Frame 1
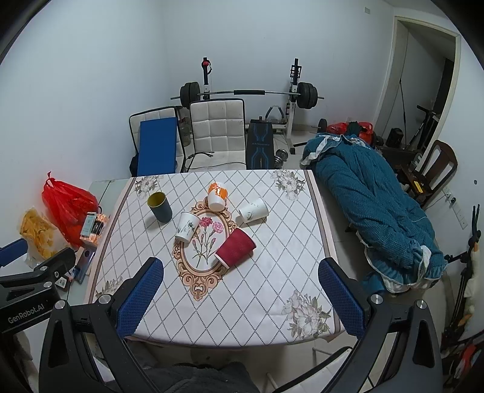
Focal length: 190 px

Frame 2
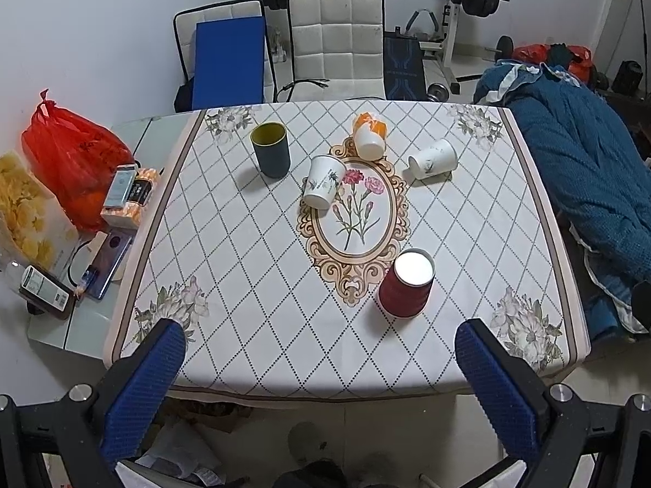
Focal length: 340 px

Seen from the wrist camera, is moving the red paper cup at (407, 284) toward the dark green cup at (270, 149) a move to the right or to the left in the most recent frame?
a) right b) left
b
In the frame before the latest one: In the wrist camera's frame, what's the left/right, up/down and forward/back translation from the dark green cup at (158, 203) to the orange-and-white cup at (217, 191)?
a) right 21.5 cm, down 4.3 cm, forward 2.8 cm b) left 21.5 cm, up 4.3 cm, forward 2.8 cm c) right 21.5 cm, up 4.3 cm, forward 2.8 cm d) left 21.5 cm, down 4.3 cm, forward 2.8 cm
c
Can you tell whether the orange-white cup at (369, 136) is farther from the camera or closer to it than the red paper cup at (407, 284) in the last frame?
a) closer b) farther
b
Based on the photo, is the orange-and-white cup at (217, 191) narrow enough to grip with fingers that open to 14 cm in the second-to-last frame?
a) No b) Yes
b
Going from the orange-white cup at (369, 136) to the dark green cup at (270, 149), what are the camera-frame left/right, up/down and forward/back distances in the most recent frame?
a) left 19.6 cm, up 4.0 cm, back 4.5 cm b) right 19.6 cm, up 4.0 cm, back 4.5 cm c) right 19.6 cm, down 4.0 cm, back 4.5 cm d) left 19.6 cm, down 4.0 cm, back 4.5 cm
d
